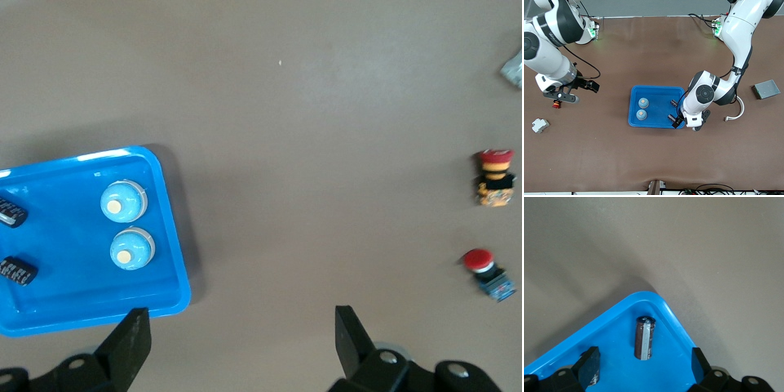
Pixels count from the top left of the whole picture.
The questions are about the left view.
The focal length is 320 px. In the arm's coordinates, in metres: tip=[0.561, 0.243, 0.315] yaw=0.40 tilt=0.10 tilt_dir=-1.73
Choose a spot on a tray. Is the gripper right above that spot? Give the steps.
Tray: at (173, 246)
Going straight down, the gripper lands at: (265, 194)
Error right in the picture ≈ -0.134 m
Error up in the picture ≈ -0.070 m
Picture right, in the arm's axes = (cos(yaw), sin(yaw)) = (cos(0.40), sin(0.40)) = (0.921, 0.389)
Picture up, in the arm's axes = (-sin(yaw), cos(yaw)) = (-0.389, 0.921)
Move = error right × picture right + error up × picture up = -0.134 × (0.921, 0.389) + (-0.070) × (-0.389, 0.921) = (-0.096, -0.117) m
Target = tip + move = (0.561, 0.243) + (-0.096, -0.117) = (0.465, 0.126) m
Distance to move = √((-0.096)² + (-0.117)²) = 0.151 m
Lined up (within 0.02 m)? 0.151 ≥ 0.02, so no
